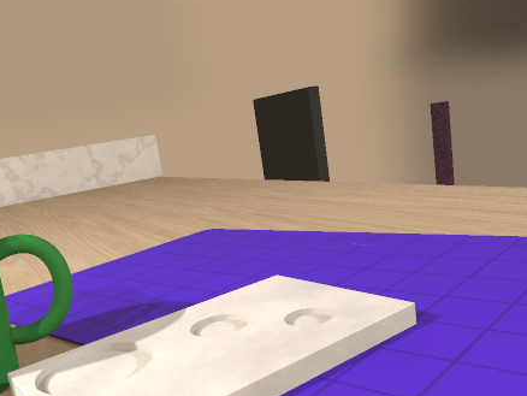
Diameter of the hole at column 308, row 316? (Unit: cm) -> around 2.5cm
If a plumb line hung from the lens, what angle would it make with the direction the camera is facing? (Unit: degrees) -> around 82°
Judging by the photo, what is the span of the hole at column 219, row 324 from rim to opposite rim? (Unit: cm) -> around 3.1cm
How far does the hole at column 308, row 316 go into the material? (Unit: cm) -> around 0.4cm
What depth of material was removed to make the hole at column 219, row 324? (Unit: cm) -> around 0.4cm
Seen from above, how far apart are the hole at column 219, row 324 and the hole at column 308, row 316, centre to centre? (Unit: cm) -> around 4.6cm
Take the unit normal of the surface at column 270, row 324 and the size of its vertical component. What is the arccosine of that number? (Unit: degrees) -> around 0°
